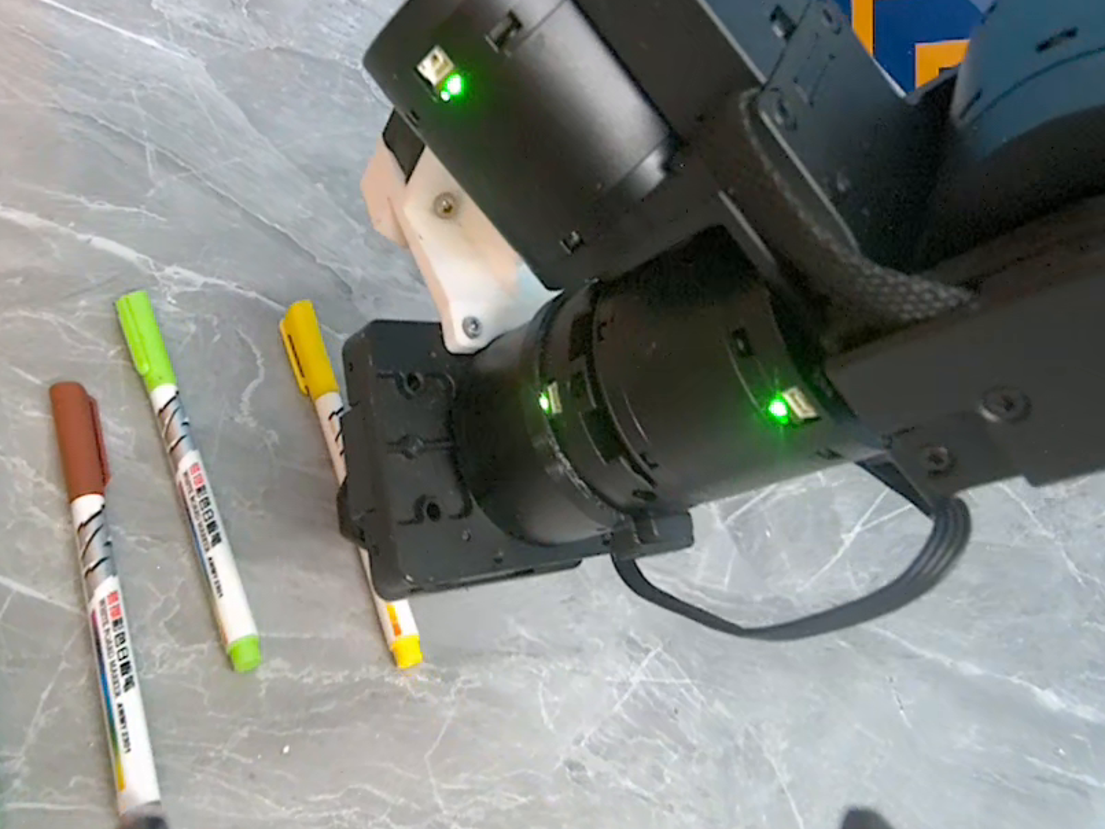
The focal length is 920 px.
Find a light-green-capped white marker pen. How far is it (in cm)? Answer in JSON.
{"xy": [184, 478], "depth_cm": 31.3}
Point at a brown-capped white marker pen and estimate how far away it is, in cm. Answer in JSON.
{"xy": [103, 589], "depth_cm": 28.3}
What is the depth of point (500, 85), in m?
0.162
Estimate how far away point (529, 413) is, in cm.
22.4
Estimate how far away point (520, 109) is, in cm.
16.3
